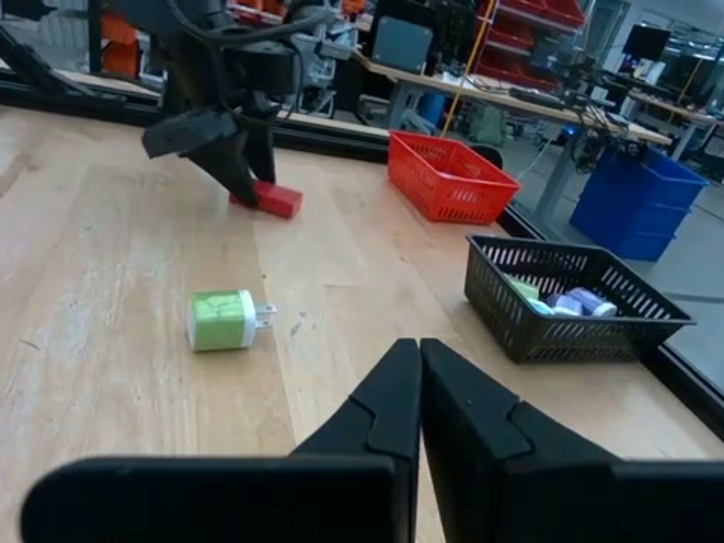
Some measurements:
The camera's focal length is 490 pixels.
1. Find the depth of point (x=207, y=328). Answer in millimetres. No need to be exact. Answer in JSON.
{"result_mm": 275}
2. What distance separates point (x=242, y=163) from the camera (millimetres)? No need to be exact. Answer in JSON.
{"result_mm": 429}
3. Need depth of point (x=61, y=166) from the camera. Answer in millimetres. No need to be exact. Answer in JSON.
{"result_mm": 436}
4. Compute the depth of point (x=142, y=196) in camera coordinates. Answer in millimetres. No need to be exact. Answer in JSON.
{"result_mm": 425}
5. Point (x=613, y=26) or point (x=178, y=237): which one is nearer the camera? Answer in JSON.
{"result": "point (x=178, y=237)"}
